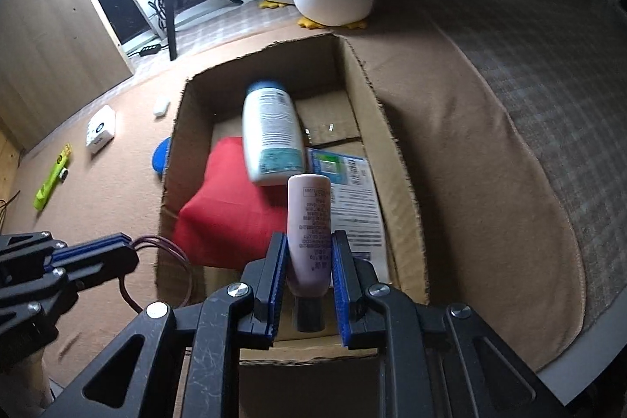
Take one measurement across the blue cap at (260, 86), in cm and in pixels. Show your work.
Actual size: about 3.7 cm
Edge pixels: (247, 88), (282, 85)
Size in pixels = sqrt((282 - 247)^2 + (88 - 85)^2) = 35 px
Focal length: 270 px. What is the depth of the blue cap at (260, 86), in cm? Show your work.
Distance from the camera = focal length * actual size / size in pixels = 270 * 3.7 / 35 = 28.5 cm
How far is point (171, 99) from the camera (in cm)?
35.6
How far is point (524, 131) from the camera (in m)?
0.217
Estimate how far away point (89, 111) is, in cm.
44.4
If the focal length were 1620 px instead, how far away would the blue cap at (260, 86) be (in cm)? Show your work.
Distance from the camera = focal length * actual size / size in pixels = 1620 * 3.7 / 35 = 171.3 cm
